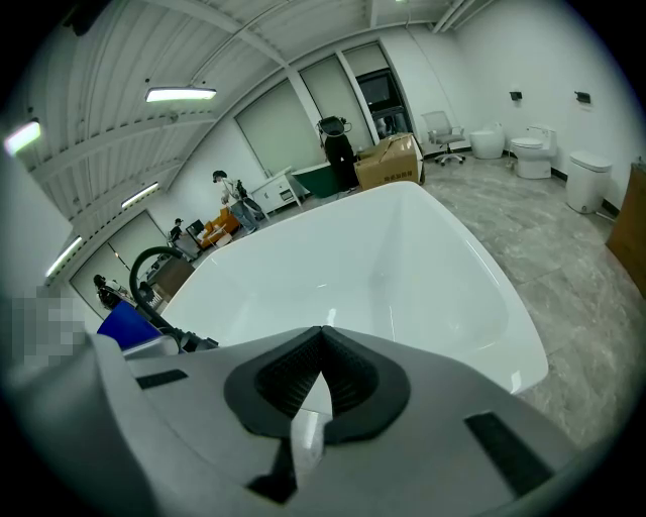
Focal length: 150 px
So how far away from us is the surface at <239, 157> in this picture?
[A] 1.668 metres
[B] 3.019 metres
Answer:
[B] 3.019 metres
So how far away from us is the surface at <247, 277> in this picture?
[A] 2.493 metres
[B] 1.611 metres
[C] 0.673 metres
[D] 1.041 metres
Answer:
[D] 1.041 metres
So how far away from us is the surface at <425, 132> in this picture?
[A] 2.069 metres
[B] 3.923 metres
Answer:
[A] 2.069 metres
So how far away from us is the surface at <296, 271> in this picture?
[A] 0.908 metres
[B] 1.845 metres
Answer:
[A] 0.908 metres
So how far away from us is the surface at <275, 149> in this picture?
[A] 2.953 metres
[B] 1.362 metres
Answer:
[A] 2.953 metres
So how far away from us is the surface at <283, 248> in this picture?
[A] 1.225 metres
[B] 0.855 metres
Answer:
[B] 0.855 metres
